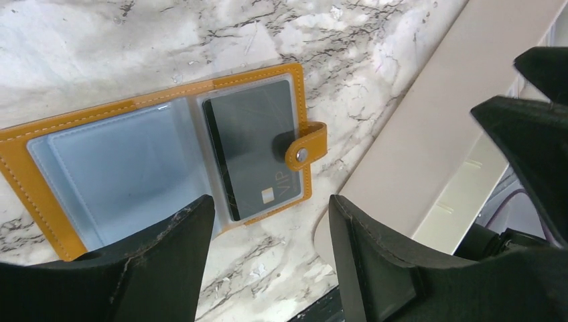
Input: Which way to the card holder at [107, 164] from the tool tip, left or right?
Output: For the card holder at [107, 164], it's left.
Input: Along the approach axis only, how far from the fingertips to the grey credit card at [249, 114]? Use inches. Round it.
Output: That'd be 2 inches.
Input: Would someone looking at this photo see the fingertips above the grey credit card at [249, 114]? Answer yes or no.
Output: No.
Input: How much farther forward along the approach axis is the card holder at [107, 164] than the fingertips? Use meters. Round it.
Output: The card holder at [107, 164]: 0.01 meters.
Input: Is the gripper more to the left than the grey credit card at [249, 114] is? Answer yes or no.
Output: No.
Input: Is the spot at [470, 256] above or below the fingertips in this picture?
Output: In the picture, the spot at [470, 256] is below the fingertips.
